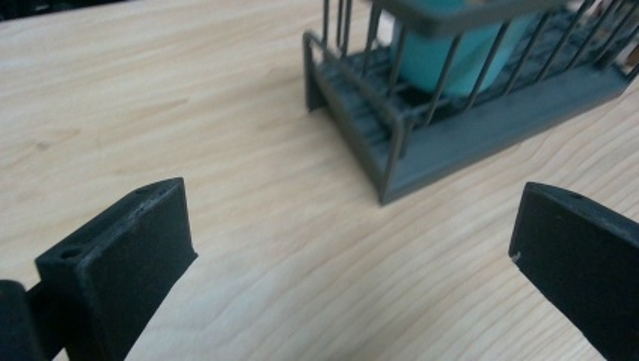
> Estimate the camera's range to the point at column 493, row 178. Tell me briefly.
Roughly 7.8 inches from the viewpoint.
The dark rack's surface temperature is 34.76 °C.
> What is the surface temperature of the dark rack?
34.76 °C
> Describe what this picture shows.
A robot gripper's two open black fingers reach over a light wood-grain surface, with a dark wire rack holding a teal container beyond them.
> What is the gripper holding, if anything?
nothing
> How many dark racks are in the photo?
one
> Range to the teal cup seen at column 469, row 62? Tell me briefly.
Depth: 6.2 inches.
